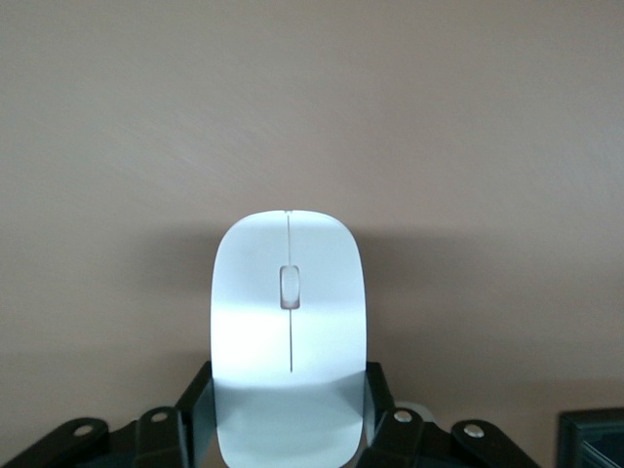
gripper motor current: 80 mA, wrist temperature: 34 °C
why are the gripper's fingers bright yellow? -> they're not yellow, they're black
how far away is the mouse at pixel (289, 328) from the camera in this shot -> 14.2 cm.
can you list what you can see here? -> there's a white computer mouse, black gripper parts with screws, and part of a dark-framed object at the right edge, against a plain beige surface.
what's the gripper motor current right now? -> 80 mA
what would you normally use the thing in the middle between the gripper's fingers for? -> moving a computer's cursor and clicking
what is distance of the spot at (467, 55) to the camera -> 19.4 cm.
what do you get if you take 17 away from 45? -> 45 minus 17 is 28.
